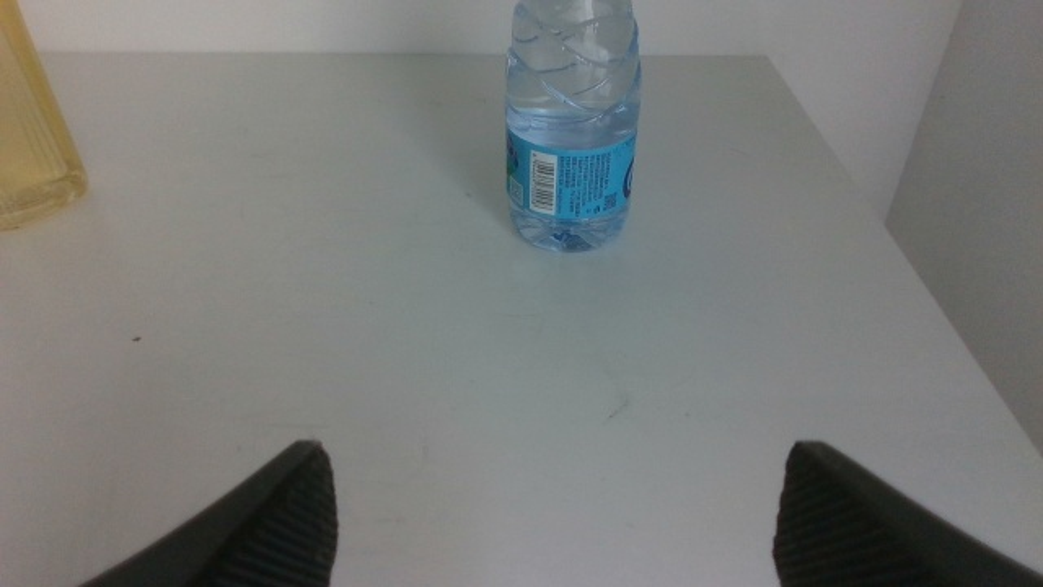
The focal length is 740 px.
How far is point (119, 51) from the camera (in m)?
0.60
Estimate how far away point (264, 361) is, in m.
0.31
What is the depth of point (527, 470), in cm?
26.4
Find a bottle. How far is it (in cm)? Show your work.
Location: (574, 62)
Edges: (507, 125), (636, 125)
Apparent size = 636 - 507 = 129 px
Physical size ≈ 6.0 cm
Depth = focal length × physical size / apparent size = 740 × 6.0 / 129 = 34.4 cm
